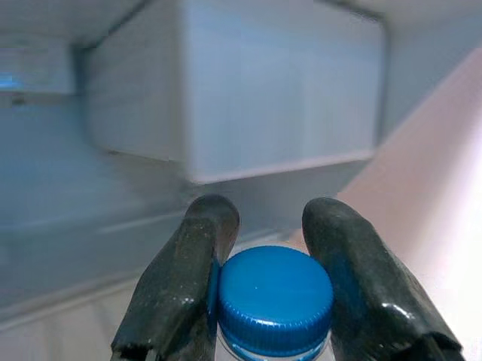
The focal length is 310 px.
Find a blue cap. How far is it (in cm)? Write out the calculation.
Location: (275, 295)
Endpoints: (218, 301), (332, 301)
Size in the image = 332 − 218 = 114 px
Actual size ≈ 2.5 cm
Depth = focal length × actual size / size in the image = 310 × 2.5 / 114 = 6.8 cm
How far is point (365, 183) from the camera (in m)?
0.27
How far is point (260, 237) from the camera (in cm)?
35.4
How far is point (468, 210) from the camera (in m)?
0.21
